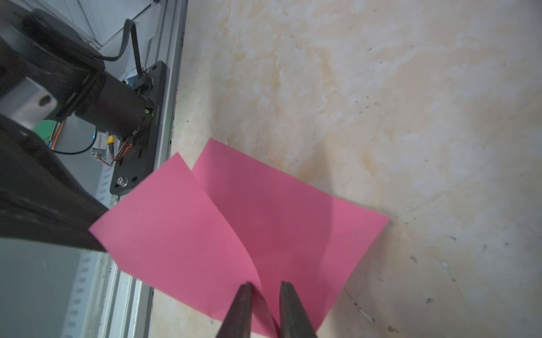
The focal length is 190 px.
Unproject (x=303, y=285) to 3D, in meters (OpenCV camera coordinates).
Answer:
(0.025, 0.067, 0.128)

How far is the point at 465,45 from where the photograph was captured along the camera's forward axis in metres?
0.132

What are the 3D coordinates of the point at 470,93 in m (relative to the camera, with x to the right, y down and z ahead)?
(0.131, -0.051, 0.122)

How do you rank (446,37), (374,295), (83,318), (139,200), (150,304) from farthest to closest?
(83,318) → (150,304) → (446,37) → (374,295) → (139,200)

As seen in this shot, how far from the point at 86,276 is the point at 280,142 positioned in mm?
279

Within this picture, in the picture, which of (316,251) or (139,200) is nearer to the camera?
(139,200)

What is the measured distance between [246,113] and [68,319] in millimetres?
306

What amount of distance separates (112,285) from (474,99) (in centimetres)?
35.4

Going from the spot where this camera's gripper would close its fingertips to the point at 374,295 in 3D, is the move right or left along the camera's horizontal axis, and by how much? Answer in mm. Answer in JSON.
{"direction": "right", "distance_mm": 64}

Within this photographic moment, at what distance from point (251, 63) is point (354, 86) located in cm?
12.5

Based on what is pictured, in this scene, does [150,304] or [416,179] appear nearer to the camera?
[416,179]

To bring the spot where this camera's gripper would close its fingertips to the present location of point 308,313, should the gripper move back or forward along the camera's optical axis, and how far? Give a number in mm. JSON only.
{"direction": "forward", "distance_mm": 29}

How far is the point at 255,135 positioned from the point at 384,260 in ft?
0.462

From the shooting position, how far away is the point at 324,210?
135 millimetres

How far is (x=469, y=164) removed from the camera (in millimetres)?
112

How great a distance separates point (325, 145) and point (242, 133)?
0.087m

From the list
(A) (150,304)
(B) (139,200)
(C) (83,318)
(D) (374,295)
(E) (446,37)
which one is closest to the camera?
(B) (139,200)

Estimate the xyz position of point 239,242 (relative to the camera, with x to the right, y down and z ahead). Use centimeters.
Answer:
(-1.2, 2.6, 8.4)

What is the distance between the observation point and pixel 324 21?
0.193m

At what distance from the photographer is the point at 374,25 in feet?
0.546

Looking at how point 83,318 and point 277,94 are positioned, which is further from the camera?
point 83,318

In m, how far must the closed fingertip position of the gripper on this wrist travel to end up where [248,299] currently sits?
0.019

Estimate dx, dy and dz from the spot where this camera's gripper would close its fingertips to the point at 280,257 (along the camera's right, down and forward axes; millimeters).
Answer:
(9, 3, 42)

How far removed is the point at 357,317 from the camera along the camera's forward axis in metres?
0.115

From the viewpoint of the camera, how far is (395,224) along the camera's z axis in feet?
0.392

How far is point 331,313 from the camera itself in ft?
0.396

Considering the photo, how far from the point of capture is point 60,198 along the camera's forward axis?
79mm
